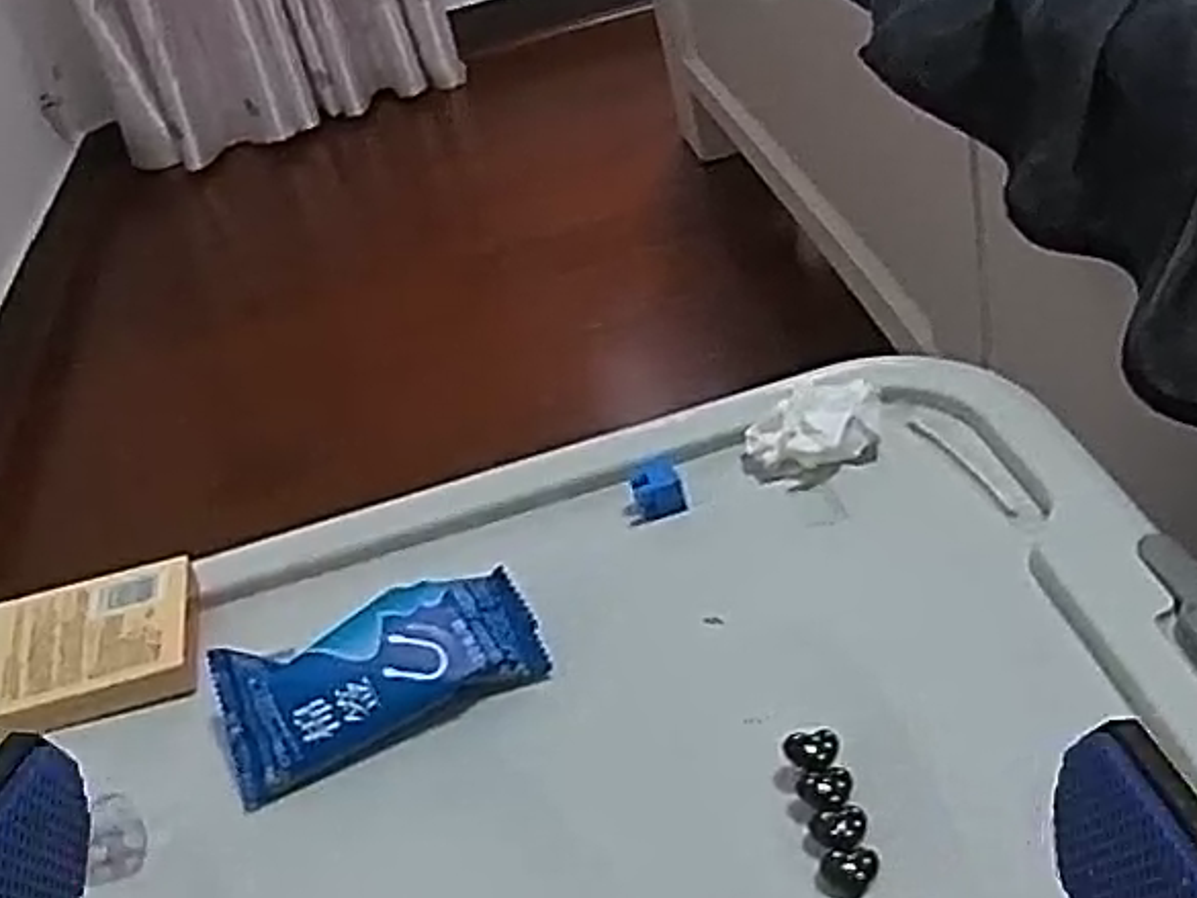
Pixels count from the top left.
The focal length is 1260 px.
<question>Is the blue wrapper narrow enough to fit between the fingers when they open to 3 centimetres?</question>
<answer>No</answer>
<question>Would a person carrying the tan box at x=74, y=649 over to the crumpled white tissue have to move it toward the right or the left side of the photo?</question>
<answer>Right</answer>
<question>Across the image, toward the blue wrapper, which way does the crumpled white tissue need to go? Left or right?</question>
<answer>Left</answer>
